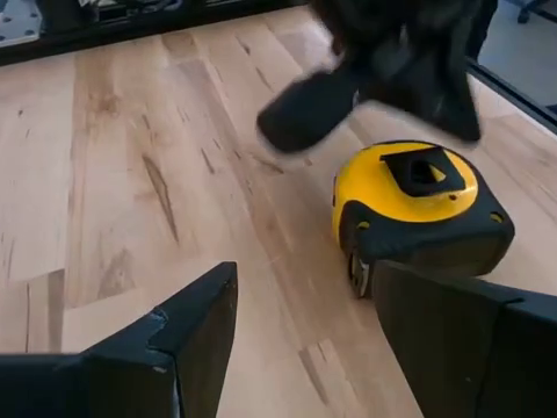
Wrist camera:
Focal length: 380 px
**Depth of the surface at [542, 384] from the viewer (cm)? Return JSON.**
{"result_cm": 5.0}

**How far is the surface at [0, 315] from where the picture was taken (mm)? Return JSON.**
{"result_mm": 210}

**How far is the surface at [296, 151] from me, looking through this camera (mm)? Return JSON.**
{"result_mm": 199}

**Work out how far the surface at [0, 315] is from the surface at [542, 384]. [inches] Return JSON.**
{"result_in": 10.0}

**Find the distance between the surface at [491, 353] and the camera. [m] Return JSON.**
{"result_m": 0.061}

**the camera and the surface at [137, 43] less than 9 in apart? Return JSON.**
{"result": false}

